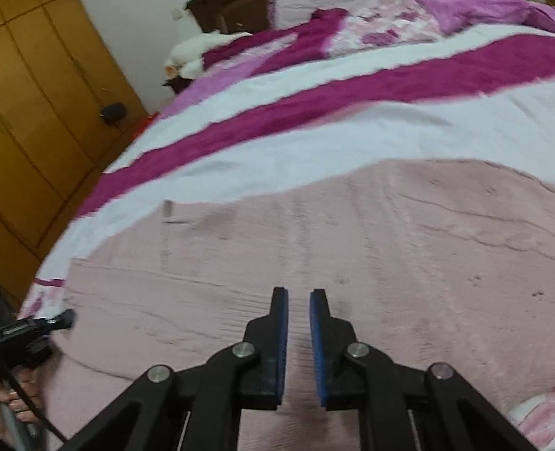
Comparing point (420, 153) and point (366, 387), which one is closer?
point (366, 387)

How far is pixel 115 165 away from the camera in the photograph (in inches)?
29.02

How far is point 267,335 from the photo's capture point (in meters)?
0.085

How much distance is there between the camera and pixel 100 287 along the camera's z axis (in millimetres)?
290

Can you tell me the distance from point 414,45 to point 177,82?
1.604 metres

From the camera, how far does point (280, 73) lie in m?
0.580

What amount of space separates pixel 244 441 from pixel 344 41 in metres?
0.719

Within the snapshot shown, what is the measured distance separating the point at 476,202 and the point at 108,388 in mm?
337

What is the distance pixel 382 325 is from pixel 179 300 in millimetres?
164

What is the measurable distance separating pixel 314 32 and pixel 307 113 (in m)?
0.572

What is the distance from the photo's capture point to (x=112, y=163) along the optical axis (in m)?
1.835

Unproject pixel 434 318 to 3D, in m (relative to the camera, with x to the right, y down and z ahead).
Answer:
(0.085, 0.051, 0.126)

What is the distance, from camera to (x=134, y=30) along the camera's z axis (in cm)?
158.3

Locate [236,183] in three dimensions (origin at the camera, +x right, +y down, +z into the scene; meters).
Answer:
(-0.048, -0.048, 0.310)

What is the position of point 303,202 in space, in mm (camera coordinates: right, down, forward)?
(21, -19, 227)

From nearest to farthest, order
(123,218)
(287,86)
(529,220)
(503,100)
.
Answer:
(529,220), (503,100), (123,218), (287,86)

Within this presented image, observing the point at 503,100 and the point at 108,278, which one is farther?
the point at 108,278

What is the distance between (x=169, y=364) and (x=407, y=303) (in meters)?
0.171

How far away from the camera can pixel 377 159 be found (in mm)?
235

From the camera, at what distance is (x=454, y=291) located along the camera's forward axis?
0.131 m

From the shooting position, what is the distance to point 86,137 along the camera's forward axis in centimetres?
160.9

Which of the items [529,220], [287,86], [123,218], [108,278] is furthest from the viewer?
[287,86]

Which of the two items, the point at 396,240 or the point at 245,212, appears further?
the point at 245,212
